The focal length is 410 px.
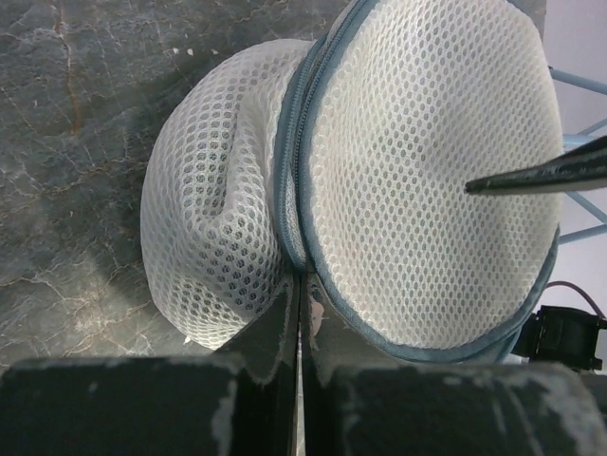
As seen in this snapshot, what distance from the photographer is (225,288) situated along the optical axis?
133 mm

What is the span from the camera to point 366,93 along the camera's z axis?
0.145 m

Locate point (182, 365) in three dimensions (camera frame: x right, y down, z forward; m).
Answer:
(-0.010, 0.011, 0.034)

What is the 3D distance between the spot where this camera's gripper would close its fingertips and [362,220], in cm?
3.2

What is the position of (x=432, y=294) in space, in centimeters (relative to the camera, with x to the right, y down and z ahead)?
(5.4, 2.7, 16.9)

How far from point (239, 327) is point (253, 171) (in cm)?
5.5

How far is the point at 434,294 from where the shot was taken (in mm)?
170

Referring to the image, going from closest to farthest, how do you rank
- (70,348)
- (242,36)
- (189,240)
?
1. (189,240)
2. (70,348)
3. (242,36)

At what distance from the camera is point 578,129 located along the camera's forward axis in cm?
59.8

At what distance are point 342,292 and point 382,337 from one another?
0.028 m

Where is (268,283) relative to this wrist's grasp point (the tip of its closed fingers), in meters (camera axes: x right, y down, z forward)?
(-0.010, -0.001, -0.014)

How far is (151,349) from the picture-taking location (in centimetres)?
18.4

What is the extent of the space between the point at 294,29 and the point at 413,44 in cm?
9.6

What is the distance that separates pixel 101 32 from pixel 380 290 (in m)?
0.142

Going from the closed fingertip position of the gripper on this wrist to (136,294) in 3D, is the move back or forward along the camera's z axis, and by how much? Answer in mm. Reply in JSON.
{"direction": "forward", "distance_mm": 26}

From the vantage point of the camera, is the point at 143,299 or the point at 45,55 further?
the point at 143,299

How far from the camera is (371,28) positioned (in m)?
0.139

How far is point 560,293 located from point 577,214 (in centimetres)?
29.2

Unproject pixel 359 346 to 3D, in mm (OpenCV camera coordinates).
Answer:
(11, 24, 83)

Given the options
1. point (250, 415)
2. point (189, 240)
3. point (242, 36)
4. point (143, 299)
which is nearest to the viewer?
point (250, 415)

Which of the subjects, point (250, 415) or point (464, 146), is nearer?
point (250, 415)

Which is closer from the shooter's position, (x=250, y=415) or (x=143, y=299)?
(x=250, y=415)

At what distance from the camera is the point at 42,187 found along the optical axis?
0.467 ft

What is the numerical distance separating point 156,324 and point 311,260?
0.295 feet

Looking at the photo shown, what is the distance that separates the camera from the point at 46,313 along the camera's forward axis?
149mm

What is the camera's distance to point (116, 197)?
0.534 ft

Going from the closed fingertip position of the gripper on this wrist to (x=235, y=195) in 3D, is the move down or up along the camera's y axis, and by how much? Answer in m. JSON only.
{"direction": "up", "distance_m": 0.029}
